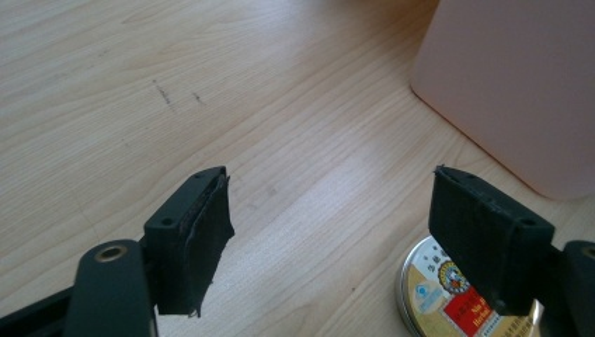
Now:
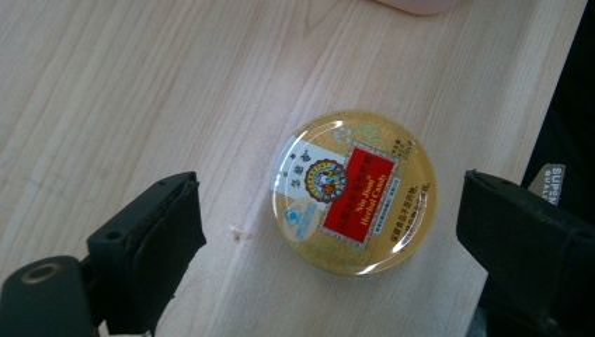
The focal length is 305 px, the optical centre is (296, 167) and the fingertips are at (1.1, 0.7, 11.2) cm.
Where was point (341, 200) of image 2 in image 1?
[462, 297]
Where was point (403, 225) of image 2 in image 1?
out of view
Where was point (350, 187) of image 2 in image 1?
[471, 290]
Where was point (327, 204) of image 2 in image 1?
[451, 295]
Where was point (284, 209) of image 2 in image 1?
[416, 283]
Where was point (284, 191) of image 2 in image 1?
[420, 269]
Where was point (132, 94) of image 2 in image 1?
[316, 150]
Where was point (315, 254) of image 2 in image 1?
[430, 329]
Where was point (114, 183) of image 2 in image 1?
[277, 202]
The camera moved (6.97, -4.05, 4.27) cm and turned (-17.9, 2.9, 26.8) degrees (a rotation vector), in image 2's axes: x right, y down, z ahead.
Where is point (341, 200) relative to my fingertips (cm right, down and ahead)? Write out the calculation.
In image 1: (462, 297)
Lens distortion: small
Without the rotation = (462, 297) rotated by (17.9, -2.9, -26.8) degrees = (453, 119)
Parallax in x = 453 - 341 = 112 px
Pixels from centre = 453 - 296 = 157 px
Depth = (focal length · move right - pixels from centre · move ahead) / parallax = (305 · 6.97 - 157 · 4.27) / 112 = (2125.85 - 670.39) / 112 = 1455.46 / 112 = 13.0 cm
Right of the camera = (x - centre x) · depth / focal length = (341 - 296) · 13.0 / 305 = 1.9 cm
Down from the camera = (y - centre y) · depth / focal length = (200 - 167) · 13.0 / 305 = 1.4 cm
Offset = (right, down, depth) - fingertips = (1.9, 1.4, 13.0) - (1.1, 0.7, 11.2) = (0.8, 0.7, 1.8) cm
Would closing now pinch that exact spot? maybe
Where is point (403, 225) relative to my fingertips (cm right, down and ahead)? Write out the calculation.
In image 1: out of view, so can't triangulate
Depth ≈ 12.4 cm
Right of the camera = (x - centre x) · depth / focal length = (403 - 296) · 12.4 / 305 = 4.4 cm
Down from the camera = (y - centre y) · depth / focal length = (225 - 167) · 12.4 / 305 = 2.4 cm
Offset = (right, down, depth) - fingertips = (4.4, 2.4, 12.4) - (1.1, 0.7, 11.2) = (3.3, 1.7, 1.2) cm
Would closing now pinch that exact spot? no
